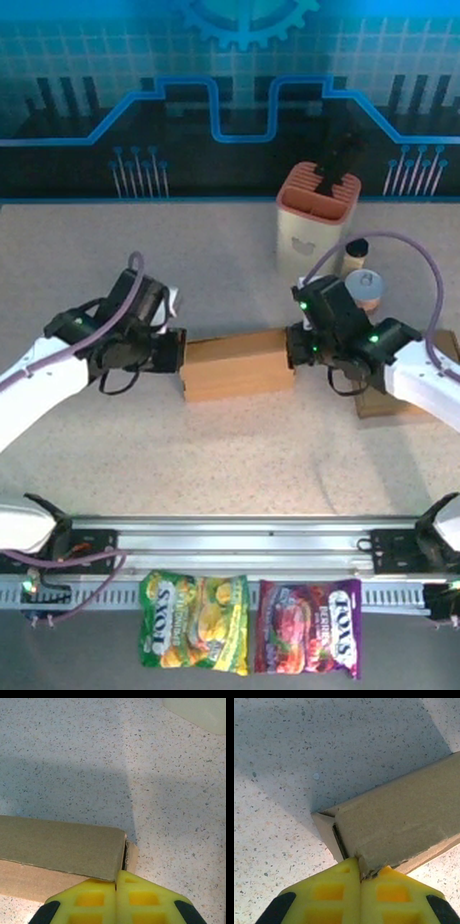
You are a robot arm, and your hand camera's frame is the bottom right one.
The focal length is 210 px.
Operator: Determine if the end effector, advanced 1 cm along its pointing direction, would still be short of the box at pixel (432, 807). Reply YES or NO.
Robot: YES
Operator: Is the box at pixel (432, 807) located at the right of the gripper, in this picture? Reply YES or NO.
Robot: YES
